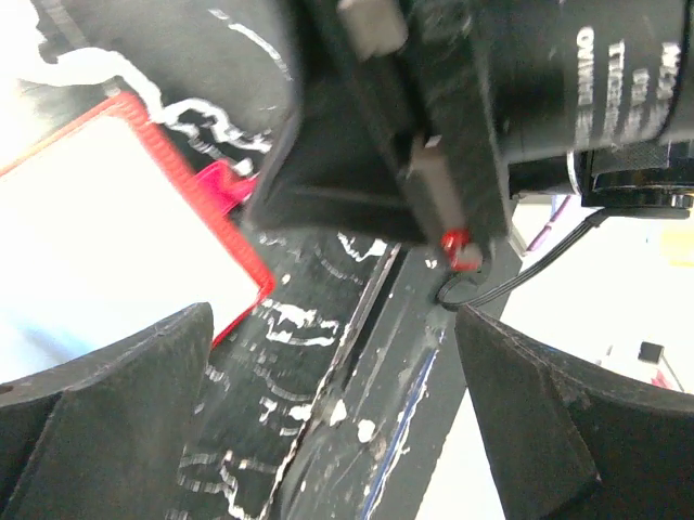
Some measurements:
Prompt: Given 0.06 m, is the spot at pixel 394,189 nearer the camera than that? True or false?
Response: False.

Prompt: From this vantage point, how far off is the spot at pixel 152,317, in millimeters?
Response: It's about 171 mm away.

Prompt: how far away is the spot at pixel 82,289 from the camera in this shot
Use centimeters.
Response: It's roughly 15.4 cm from the lens.

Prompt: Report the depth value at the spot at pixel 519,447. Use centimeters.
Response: Around 9.9 cm.

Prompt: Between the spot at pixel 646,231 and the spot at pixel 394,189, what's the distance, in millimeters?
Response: I get 586 mm.

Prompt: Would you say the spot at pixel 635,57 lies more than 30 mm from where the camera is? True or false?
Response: True.

